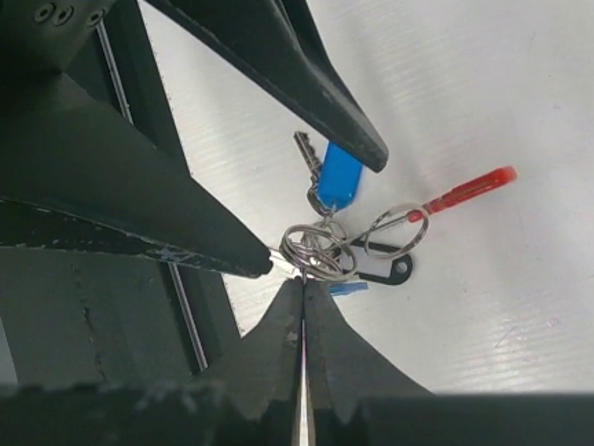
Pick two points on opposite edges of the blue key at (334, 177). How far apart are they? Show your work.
Physical span ~ 2.2 cm
Edge pixels: (320, 173), (357, 183)
Span in pixels = sqrt((357 - 320)**2 + (183 - 173)**2) = 38 px
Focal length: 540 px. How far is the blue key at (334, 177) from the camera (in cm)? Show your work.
Depth = focal length * physical span / span in pixels = 540 * 2.2 / 38 = 31.3 cm
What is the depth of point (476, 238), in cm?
29.0
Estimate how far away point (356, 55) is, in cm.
30.6
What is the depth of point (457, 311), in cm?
29.3
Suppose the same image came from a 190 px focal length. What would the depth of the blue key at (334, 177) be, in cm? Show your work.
Depth = focal length * physical span / span in pixels = 190 * 2.2 / 38 = 11.0 cm
